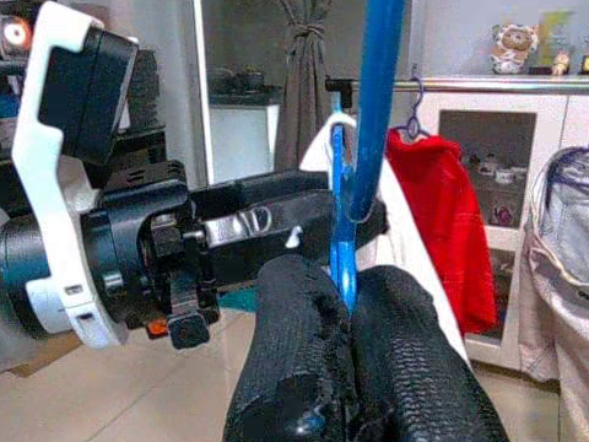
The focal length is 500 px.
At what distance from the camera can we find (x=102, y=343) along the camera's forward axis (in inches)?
6.96

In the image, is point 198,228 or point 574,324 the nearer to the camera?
point 198,228

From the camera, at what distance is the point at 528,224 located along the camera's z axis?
0.851m

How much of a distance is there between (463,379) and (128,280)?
13.1cm

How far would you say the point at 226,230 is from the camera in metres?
0.166

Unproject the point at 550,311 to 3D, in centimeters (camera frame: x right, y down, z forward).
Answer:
(45.6, 16.1, 86.3)

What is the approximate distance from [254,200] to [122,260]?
5.7 centimetres

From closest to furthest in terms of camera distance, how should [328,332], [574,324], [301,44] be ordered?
1. [328,332]
2. [574,324]
3. [301,44]

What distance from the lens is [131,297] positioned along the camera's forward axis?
0.559 ft

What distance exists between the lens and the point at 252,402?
6.1 cm

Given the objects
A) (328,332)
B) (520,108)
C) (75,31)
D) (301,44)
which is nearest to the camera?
(328,332)

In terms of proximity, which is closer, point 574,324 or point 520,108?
point 574,324

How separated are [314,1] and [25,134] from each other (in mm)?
1481

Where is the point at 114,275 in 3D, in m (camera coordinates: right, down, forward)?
(-0.061, 0.019, 0.167)

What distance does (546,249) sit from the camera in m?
0.782

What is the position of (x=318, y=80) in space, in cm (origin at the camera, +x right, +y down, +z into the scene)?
(7.5, -43.9, 155.6)

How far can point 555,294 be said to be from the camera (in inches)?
31.36

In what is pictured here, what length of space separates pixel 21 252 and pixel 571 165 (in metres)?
0.884

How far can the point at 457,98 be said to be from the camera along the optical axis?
3.836ft

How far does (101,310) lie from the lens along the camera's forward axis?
0.554 ft

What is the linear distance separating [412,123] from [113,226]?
0.794 metres

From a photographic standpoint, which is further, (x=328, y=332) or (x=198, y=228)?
(x=198, y=228)

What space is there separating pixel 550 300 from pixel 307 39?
107.5 centimetres
